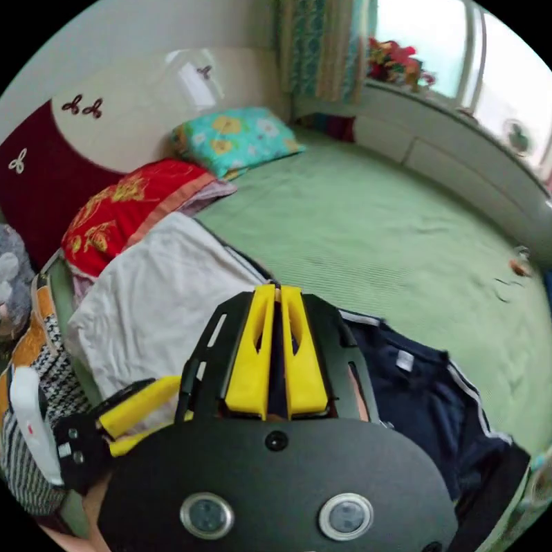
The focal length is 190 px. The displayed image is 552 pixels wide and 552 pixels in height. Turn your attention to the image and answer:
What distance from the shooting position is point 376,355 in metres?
0.27

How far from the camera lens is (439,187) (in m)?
0.74

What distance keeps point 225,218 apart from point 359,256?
360 millimetres

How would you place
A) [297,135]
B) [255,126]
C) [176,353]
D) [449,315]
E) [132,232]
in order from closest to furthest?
[176,353]
[449,315]
[132,232]
[255,126]
[297,135]

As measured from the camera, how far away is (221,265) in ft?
1.03

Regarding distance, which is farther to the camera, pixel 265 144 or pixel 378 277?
pixel 265 144

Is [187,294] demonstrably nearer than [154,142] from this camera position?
Yes

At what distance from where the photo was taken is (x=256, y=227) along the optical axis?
48.3 centimetres

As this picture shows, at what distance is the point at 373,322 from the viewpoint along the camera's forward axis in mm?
293

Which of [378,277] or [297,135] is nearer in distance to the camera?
[378,277]

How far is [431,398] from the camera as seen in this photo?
223 mm

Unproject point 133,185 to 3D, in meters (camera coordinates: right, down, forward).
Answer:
(-0.421, -0.276, 0.454)

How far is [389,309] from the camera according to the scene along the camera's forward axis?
1.102 feet

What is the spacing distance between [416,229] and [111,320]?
78.7cm

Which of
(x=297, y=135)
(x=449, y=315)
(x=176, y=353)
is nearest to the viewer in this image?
(x=176, y=353)

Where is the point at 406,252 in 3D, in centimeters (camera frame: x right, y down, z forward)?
(34.1, -7.0, 43.7)

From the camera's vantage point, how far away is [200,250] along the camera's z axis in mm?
307

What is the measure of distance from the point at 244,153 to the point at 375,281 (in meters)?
0.62

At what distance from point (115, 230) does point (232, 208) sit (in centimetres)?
33.2

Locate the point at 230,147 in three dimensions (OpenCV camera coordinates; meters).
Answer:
(-0.166, -0.460, 0.602)

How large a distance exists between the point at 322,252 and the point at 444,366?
0.35m

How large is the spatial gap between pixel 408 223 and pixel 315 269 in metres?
0.39

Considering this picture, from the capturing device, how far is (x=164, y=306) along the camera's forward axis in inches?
10.44
